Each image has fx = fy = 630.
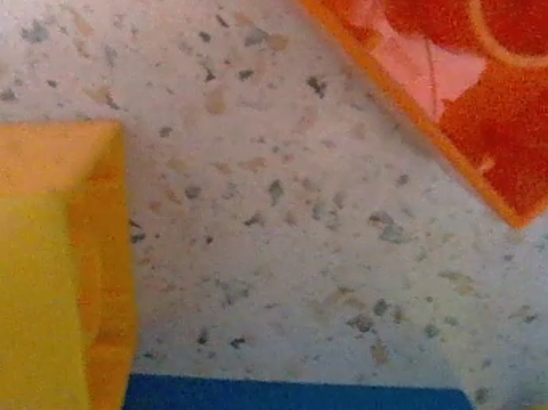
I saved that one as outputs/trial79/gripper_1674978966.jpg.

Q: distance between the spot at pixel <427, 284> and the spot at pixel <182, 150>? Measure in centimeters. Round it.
4 cm.

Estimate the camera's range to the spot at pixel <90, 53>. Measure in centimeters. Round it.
8 cm.

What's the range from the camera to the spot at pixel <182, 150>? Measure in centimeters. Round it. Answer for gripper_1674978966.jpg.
8 cm.

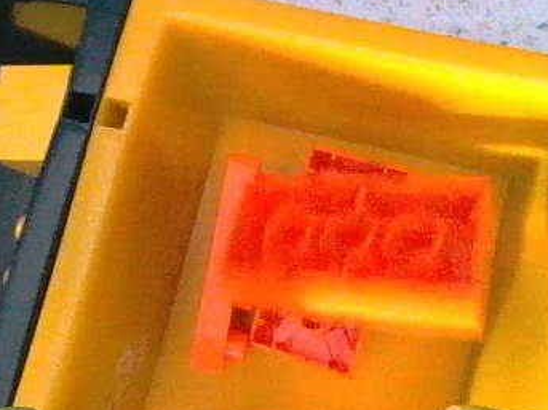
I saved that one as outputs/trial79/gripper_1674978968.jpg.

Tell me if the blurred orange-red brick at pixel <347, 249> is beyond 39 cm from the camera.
No.

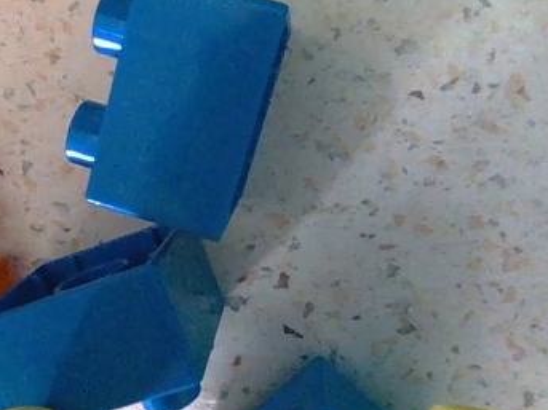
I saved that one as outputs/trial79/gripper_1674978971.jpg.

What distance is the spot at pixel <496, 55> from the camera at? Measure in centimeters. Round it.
11 cm.

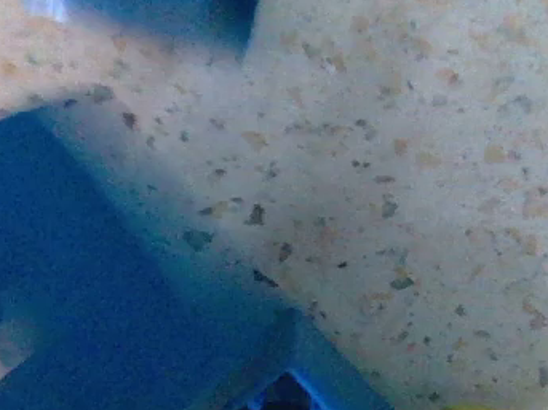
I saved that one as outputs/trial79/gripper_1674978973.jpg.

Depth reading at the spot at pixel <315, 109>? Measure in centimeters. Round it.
9 cm.

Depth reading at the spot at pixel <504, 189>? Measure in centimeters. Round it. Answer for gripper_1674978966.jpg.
7 cm.

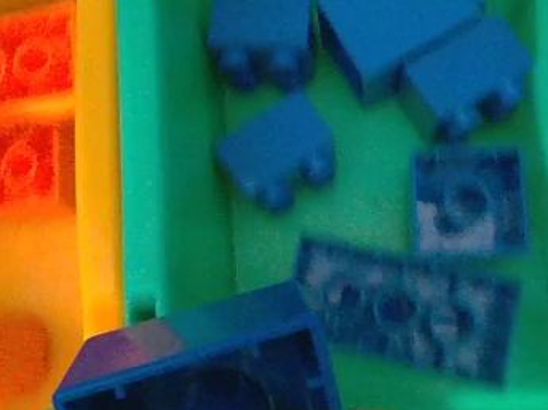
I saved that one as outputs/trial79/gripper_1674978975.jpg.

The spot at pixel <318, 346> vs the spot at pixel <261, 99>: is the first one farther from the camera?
No.

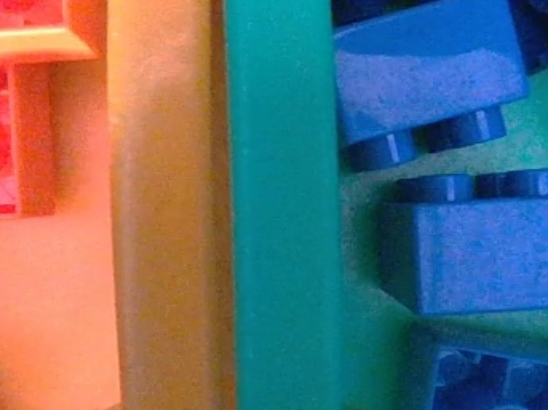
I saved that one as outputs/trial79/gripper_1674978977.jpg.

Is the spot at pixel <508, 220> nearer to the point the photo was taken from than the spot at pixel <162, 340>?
No.

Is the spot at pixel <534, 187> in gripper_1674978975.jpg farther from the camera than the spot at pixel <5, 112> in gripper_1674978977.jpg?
Yes.

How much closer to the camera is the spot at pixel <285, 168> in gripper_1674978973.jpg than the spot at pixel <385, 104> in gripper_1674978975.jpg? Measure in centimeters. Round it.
12 cm.

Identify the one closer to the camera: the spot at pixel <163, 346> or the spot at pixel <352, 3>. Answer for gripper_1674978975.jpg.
The spot at pixel <163, 346>.

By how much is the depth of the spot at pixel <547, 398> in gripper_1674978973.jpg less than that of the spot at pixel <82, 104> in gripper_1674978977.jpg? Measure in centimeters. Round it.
3 cm.

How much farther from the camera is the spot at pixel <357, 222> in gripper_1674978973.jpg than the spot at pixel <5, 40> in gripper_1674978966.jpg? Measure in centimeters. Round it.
2 cm.

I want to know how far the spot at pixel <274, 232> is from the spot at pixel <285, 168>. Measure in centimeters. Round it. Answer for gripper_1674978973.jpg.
1 cm.

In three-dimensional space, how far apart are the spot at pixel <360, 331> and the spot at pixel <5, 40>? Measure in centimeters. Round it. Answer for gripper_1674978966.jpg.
6 cm.

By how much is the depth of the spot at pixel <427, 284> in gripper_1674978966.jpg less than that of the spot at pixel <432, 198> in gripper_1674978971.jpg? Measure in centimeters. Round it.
2 cm.

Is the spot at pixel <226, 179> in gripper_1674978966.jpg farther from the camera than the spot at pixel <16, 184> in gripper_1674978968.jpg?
No.

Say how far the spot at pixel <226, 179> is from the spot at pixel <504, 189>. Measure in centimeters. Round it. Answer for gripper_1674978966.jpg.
3 cm.

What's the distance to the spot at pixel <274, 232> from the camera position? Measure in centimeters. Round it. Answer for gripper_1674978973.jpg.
10 cm.

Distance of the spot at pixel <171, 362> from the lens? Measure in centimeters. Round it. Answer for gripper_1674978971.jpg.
9 cm.

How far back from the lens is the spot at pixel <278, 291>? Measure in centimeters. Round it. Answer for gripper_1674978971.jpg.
12 cm.

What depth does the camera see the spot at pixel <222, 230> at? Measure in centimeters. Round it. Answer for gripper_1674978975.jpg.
20 cm.

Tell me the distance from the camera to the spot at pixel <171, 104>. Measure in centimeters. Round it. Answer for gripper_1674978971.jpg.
8 cm.

